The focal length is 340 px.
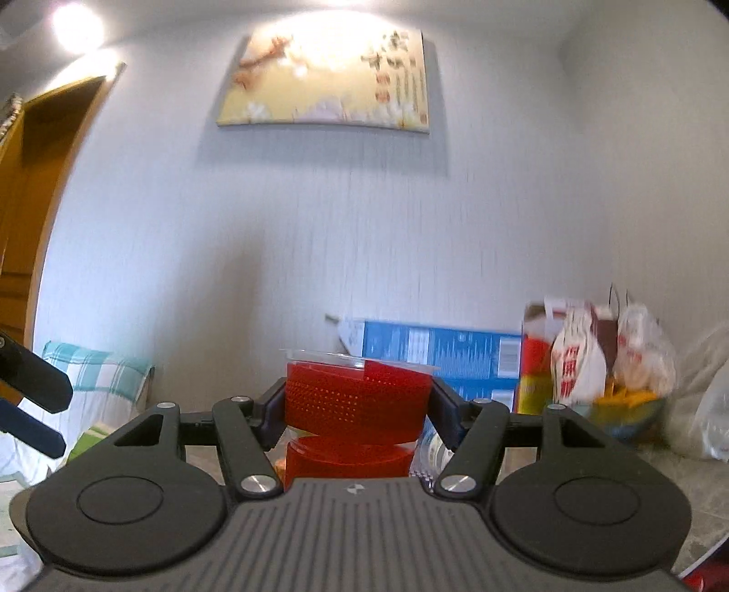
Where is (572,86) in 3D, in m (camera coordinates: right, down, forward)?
(0.976, -1.009, 1.089)

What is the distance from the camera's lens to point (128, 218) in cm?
90.5

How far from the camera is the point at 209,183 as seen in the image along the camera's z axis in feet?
3.067

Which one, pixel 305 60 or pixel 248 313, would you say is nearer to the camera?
pixel 248 313

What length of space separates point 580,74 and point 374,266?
4.352 feet

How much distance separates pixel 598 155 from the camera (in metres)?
0.984

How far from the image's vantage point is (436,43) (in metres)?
1.107

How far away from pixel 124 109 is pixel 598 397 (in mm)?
1791

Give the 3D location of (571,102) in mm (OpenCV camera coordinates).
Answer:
(941, -902, 1091)

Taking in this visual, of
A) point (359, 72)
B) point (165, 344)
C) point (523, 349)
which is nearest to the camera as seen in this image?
point (523, 349)

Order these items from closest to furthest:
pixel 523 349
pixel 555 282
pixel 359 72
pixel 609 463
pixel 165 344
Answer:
pixel 609 463 < pixel 523 349 < pixel 165 344 < pixel 555 282 < pixel 359 72

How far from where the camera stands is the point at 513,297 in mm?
921

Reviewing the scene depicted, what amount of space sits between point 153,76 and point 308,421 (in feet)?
5.388

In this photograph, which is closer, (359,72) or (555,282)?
(555,282)

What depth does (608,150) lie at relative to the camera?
919 mm

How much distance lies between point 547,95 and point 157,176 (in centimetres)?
156.5

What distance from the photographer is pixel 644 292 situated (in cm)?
78.2

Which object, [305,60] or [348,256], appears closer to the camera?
[348,256]

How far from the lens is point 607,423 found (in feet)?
1.326

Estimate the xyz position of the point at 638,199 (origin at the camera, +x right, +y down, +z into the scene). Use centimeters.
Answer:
(91.4, -34.7, 79.4)

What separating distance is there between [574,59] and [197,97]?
1.652 m

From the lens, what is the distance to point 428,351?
1.994 ft

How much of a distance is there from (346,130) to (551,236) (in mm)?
746
